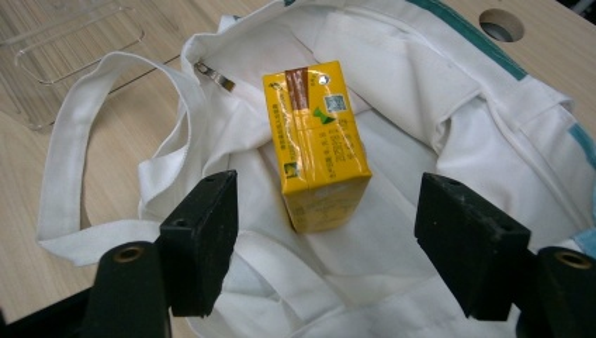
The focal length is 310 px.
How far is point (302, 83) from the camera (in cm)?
14.9
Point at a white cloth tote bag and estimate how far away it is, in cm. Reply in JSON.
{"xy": [463, 120], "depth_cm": 21.1}
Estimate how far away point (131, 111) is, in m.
0.263
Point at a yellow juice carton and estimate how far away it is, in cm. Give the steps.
Location: (325, 173)
Edges: (278, 155), (359, 139)
Size in pixels = √((359 - 278)² + (155 - 139)²) = 83 px
True size ≈ 3.7 cm
Distance from the camera = focal length × true size / size in pixels = 310 × 3.7 / 83 = 13.8 cm
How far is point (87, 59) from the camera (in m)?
0.283
